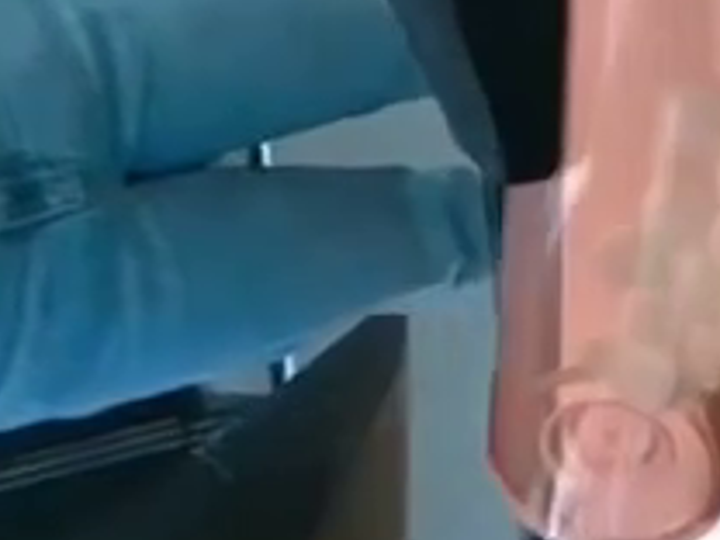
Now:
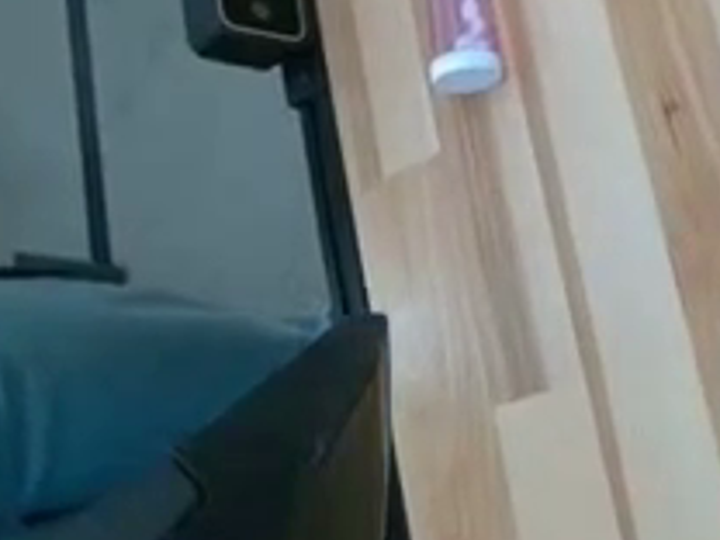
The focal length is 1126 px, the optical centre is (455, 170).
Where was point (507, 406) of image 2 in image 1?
hidden
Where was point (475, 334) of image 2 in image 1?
hidden
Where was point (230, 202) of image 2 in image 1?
out of view
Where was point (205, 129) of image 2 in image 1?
out of view
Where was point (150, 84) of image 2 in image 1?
out of view
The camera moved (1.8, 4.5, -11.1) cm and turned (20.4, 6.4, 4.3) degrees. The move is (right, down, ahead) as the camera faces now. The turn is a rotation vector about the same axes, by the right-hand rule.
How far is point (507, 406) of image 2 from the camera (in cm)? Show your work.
Match in image 1: hidden, so can't triangulate
Depth: about 41.4 cm
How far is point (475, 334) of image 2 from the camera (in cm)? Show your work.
Match in image 1: hidden, so can't triangulate
Depth: about 42.6 cm
